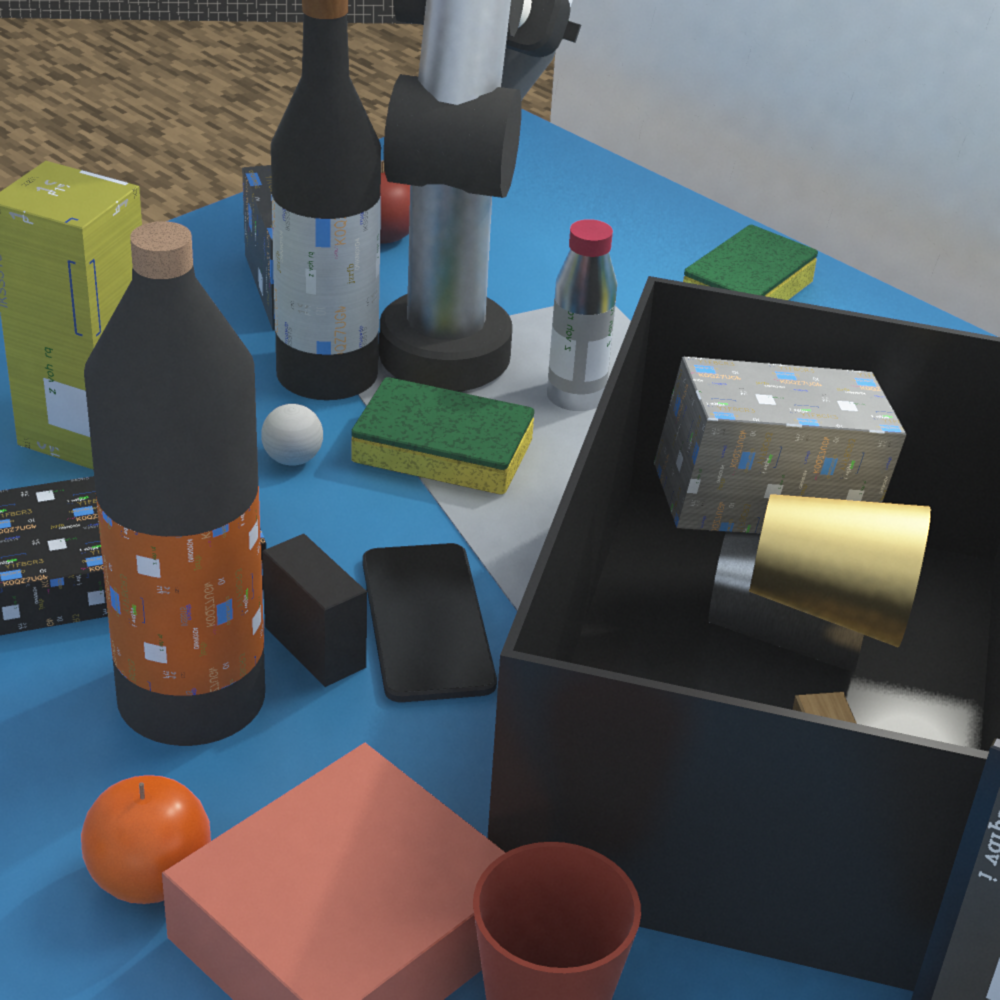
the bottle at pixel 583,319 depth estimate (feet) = 4.3
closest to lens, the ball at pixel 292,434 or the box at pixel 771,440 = box
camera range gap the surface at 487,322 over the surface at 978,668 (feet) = 0.8
